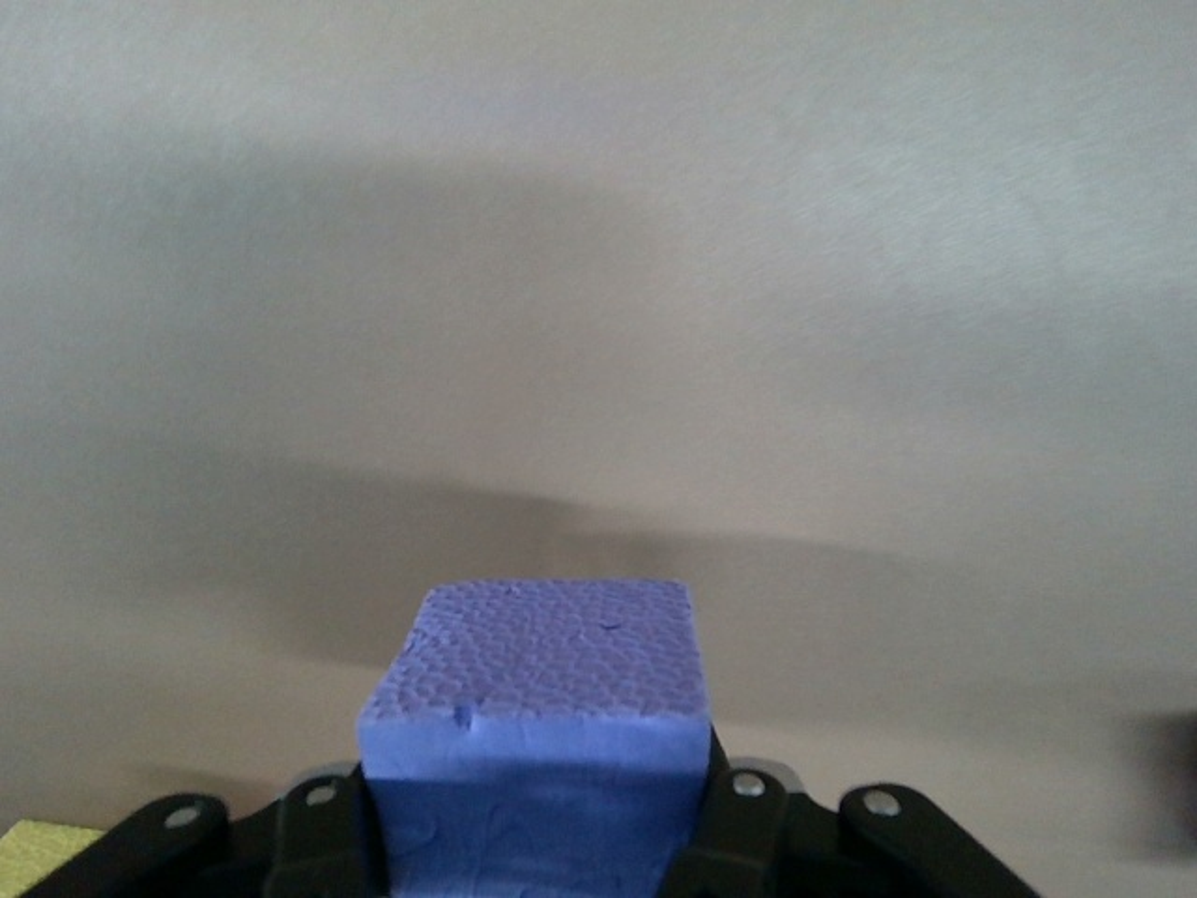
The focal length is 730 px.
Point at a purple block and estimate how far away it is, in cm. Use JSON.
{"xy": [533, 734], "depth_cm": 11.5}
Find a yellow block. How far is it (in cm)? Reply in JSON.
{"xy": [34, 850], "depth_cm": 25.6}
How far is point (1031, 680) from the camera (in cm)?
23.2
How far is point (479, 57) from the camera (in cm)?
18.1
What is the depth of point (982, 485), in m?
0.211
